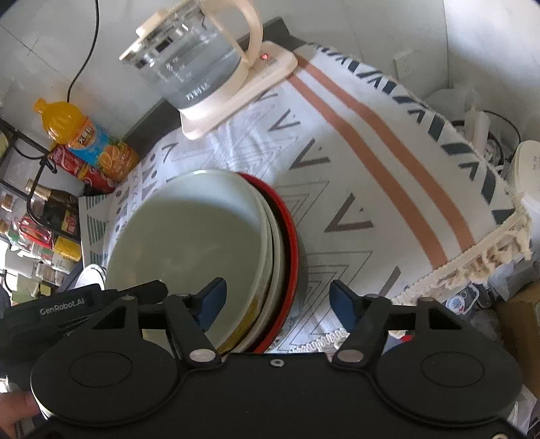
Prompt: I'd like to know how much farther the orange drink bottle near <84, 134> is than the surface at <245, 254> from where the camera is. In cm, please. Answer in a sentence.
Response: The orange drink bottle near <84, 134> is 17.5 centimetres farther back.

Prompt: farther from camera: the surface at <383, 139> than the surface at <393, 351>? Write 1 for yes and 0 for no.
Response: 1

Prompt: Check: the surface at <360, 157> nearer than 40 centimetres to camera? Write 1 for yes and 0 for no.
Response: 1

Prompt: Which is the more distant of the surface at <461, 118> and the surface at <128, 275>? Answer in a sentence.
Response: The surface at <461, 118> is the farther one.

